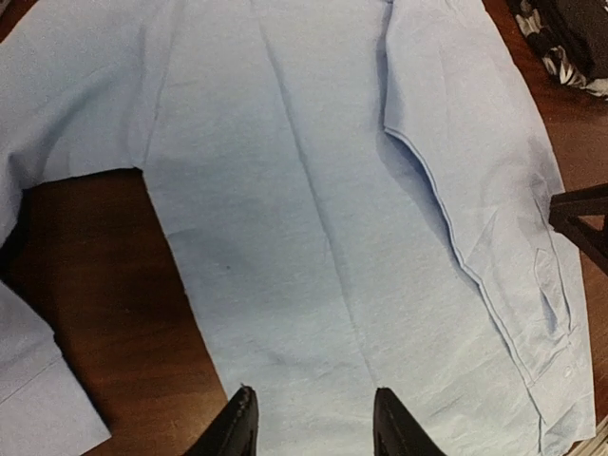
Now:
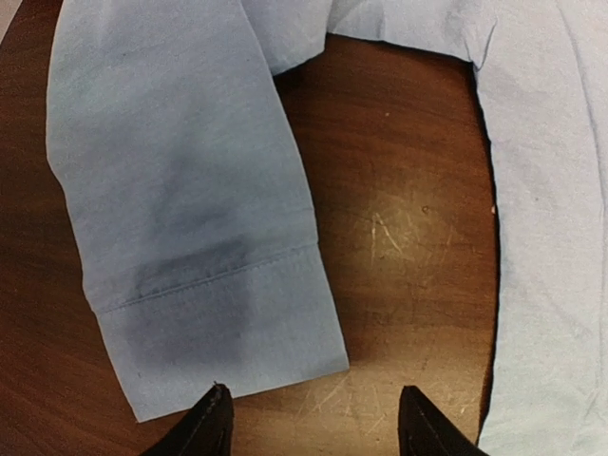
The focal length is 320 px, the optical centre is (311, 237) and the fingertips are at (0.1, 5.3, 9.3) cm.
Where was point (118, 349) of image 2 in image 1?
out of view
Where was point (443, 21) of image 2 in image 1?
[112, 135]
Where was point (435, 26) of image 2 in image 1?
[107, 144]
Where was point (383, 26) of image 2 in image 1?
[70, 161]
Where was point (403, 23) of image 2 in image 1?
[84, 152]
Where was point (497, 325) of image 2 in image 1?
[221, 385]
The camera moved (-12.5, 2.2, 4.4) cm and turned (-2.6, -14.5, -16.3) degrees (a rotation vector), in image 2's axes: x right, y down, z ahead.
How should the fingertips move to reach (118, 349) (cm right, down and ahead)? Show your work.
In image 1: out of view, so can't triangulate
Estimated depth ≈ 12.5 cm
Right of the camera ≈ -9.1 cm
Down from the camera ≈ 5.2 cm
Offset = (right, down, depth) − fingertips = (-9.1, 5.2, 12.5) − (0.1, 5.3, 9.3) = (-9.2, -0.1, 3.2) cm
Between the fingers? no
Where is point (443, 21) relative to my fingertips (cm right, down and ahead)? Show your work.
In image 1: (112, 135)
Lens distortion: too large to triangulate
Estimated depth ≈ 13.6 cm
Right of the camera ≈ 7.1 cm
Down from the camera ≈ -11.7 cm
Offset = (right, down, depth) − fingertips = (7.1, -11.7, 13.6) − (0.1, 5.3, 9.3) = (7.0, -17.0, 4.3) cm
Between the fingers? no
